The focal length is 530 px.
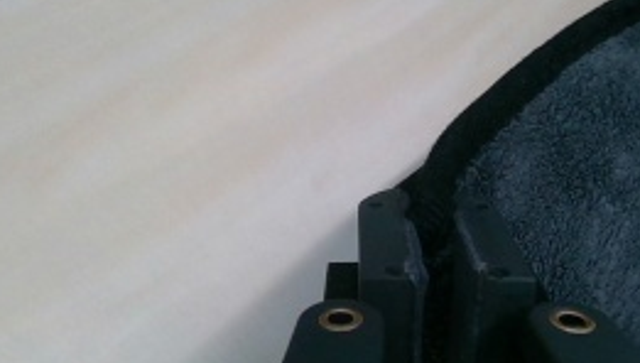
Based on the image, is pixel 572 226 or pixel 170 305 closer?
pixel 572 226

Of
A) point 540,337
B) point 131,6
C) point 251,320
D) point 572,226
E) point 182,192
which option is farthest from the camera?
point 131,6

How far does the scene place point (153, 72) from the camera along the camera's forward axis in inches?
8.88

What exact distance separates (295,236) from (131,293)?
0.174 ft

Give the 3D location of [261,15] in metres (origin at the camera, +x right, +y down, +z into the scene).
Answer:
(-0.026, -0.074, 0.246)

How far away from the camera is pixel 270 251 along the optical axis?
0.176m

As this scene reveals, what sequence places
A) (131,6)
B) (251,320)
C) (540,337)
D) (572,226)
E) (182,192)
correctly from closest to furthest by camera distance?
(540,337), (572,226), (251,320), (182,192), (131,6)

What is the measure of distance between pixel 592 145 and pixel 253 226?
0.109 m

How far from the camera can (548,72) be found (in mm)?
148

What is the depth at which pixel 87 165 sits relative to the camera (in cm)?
19.8

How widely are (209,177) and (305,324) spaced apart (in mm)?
130

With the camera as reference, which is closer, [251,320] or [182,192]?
[251,320]

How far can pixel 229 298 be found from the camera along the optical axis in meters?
0.166

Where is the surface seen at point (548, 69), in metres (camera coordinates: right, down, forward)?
(0.066, -0.032, 0.148)

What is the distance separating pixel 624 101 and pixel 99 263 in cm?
17.2

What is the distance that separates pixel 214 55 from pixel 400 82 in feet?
0.259

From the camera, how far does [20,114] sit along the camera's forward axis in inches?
8.38

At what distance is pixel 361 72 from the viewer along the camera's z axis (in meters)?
0.224

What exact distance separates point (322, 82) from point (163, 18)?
0.264ft

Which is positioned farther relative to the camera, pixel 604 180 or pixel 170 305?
pixel 170 305

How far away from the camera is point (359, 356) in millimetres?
64

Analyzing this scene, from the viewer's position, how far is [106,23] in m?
0.244

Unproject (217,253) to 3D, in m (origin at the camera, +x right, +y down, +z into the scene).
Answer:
(-0.033, 0.024, 0.176)
